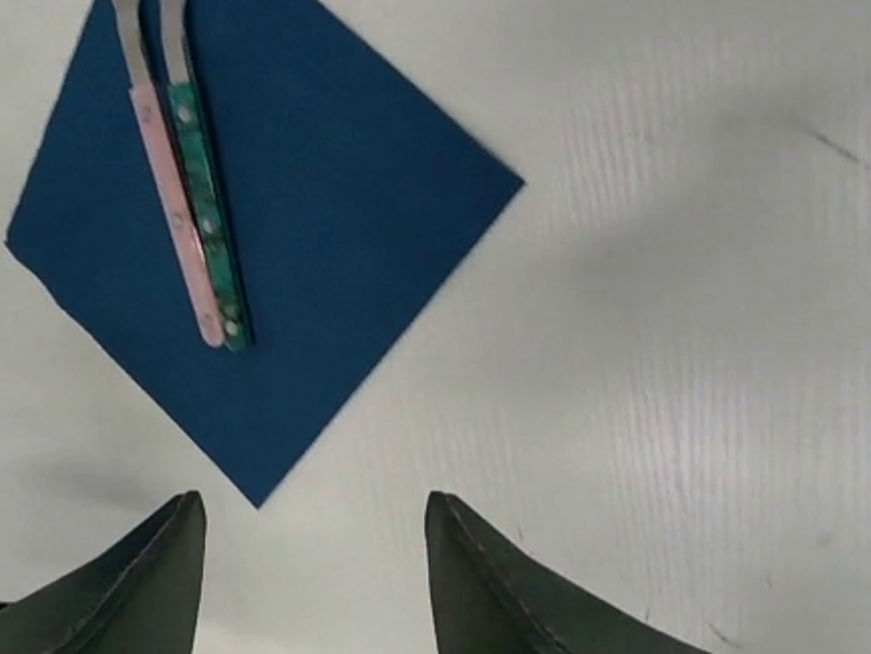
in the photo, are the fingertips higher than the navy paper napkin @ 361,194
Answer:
no
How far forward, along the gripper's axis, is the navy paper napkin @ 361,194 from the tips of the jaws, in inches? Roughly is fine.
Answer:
7 inches
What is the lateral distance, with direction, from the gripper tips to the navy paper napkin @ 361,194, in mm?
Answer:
right 17 millimeters
